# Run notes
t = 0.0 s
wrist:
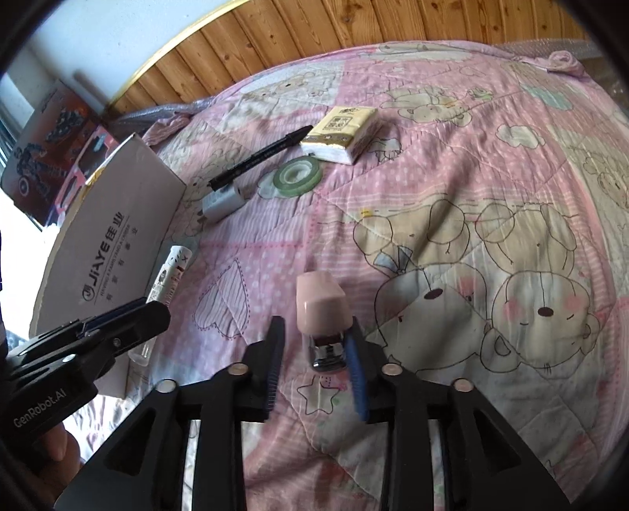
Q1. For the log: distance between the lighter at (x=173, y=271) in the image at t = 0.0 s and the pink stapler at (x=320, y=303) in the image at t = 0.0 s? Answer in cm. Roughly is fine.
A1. 9

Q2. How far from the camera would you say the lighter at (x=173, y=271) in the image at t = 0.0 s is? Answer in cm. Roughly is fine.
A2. 13

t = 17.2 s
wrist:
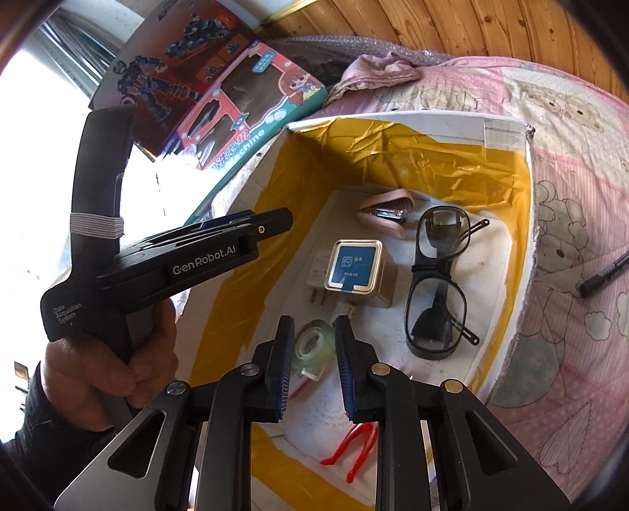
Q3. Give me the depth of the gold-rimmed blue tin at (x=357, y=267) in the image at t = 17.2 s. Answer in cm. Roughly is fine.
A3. 20

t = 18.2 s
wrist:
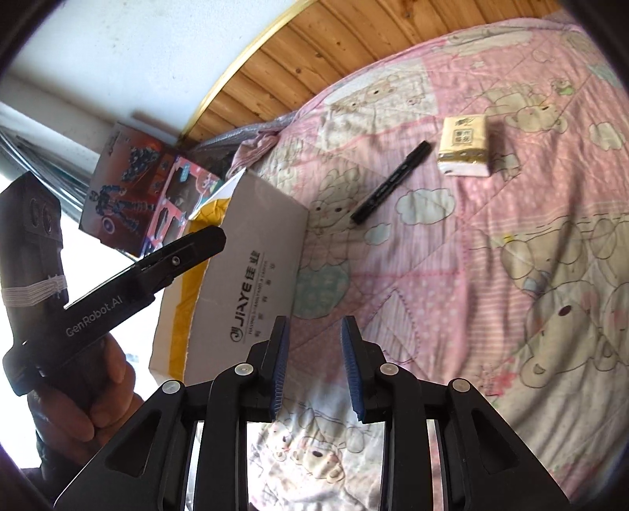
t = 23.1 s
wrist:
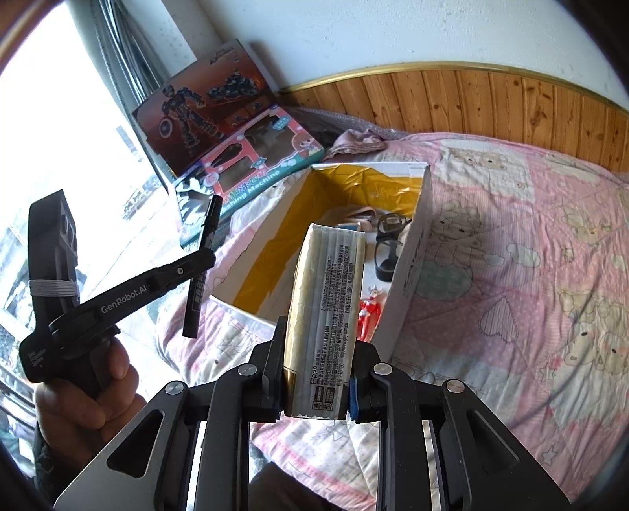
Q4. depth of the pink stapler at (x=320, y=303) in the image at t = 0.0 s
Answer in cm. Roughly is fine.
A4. 10

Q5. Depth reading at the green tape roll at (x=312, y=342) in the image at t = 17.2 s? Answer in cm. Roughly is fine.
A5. 22

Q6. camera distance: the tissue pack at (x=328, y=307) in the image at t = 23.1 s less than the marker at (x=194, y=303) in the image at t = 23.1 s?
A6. yes

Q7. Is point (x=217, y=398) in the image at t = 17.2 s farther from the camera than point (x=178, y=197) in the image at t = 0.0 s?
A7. no

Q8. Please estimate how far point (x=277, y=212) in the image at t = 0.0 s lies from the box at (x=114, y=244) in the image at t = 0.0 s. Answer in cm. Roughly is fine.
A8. 19

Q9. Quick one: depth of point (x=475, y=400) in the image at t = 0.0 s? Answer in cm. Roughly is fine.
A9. 5

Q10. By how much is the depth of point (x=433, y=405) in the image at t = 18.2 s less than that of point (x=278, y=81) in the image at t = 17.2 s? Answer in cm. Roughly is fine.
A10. 31

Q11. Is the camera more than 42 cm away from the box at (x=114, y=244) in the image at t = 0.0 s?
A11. no

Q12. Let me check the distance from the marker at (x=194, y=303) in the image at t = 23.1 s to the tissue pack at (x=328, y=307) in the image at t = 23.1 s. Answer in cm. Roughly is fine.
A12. 14

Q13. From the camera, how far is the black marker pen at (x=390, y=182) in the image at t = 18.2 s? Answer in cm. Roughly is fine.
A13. 26

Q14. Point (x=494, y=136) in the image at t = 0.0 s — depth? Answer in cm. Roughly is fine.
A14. 17

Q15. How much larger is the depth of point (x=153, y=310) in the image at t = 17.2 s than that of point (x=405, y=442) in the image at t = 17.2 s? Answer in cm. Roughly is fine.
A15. 8

